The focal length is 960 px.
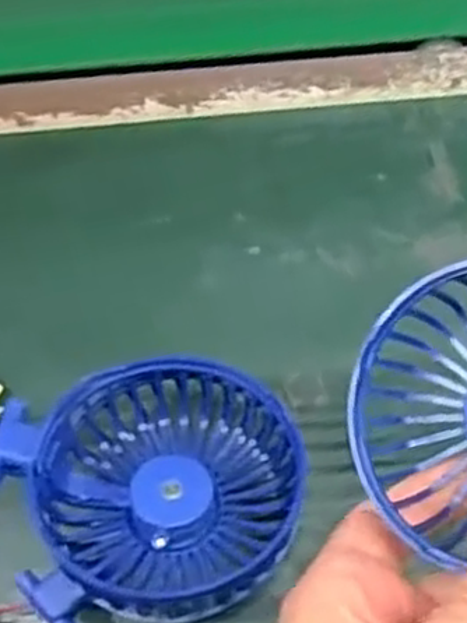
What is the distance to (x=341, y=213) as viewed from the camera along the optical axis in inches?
15.95

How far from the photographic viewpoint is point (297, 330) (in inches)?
15.31

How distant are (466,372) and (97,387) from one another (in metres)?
0.13

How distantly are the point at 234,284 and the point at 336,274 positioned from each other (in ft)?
0.14

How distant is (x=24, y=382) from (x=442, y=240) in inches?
7.07

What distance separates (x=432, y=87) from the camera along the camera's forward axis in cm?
43.0

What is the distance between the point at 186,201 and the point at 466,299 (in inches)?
6.29

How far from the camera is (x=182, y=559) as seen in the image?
0.33m

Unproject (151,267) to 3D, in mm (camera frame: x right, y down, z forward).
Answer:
(-33, -18, 411)

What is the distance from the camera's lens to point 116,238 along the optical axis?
41.7cm

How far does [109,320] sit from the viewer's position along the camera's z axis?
1.324 ft

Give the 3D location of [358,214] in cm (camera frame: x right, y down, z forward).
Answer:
(5.3, -4.1, 40.3)

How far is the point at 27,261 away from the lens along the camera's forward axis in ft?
1.37

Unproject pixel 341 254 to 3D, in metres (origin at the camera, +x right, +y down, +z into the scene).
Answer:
(0.045, -0.023, 0.397)

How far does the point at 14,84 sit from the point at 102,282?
0.10m

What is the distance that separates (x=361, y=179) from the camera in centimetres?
41.0

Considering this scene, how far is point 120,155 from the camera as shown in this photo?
0.43 meters

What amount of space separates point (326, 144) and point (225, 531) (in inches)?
6.85
